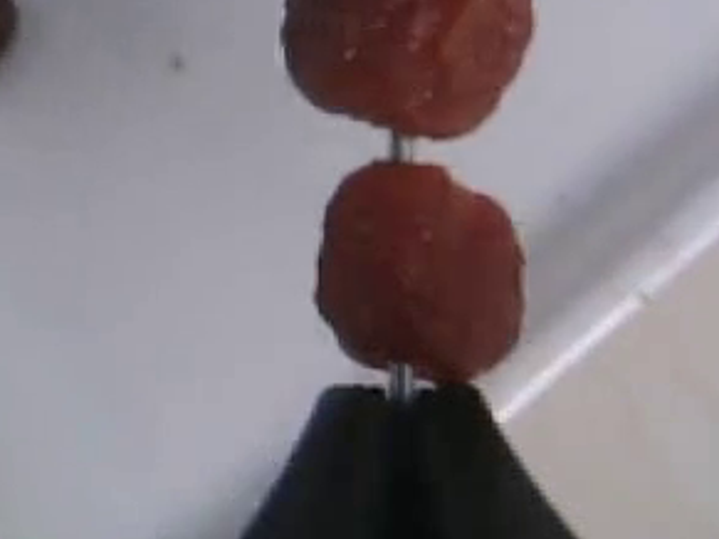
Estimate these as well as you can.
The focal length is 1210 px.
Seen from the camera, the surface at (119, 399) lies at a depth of 0.212 m.
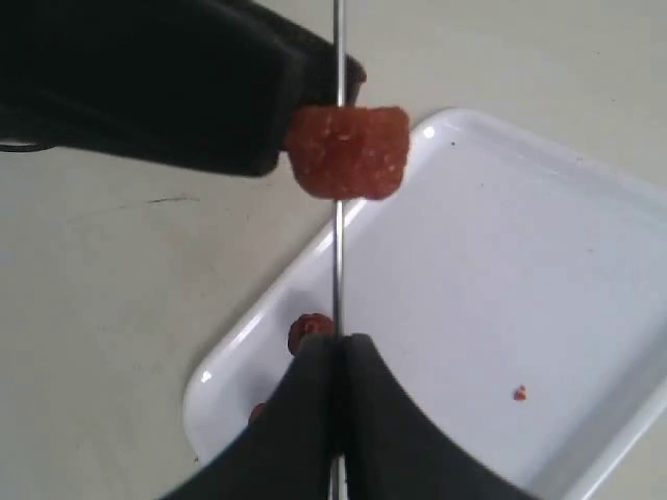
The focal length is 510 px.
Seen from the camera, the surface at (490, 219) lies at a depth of 0.286 m.
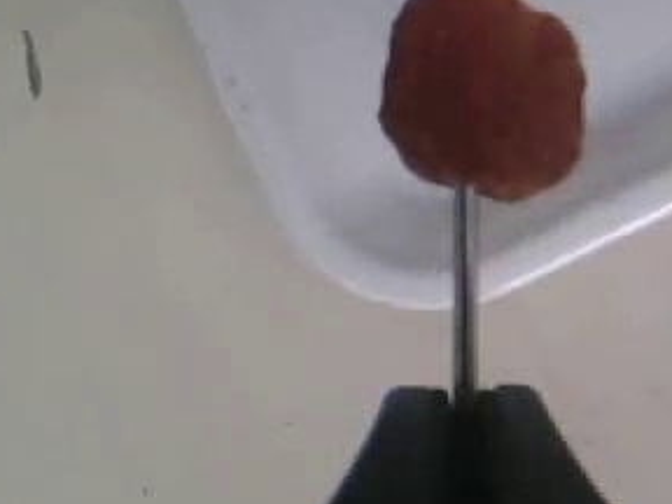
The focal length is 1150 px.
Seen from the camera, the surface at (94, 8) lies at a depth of 0.224 m.
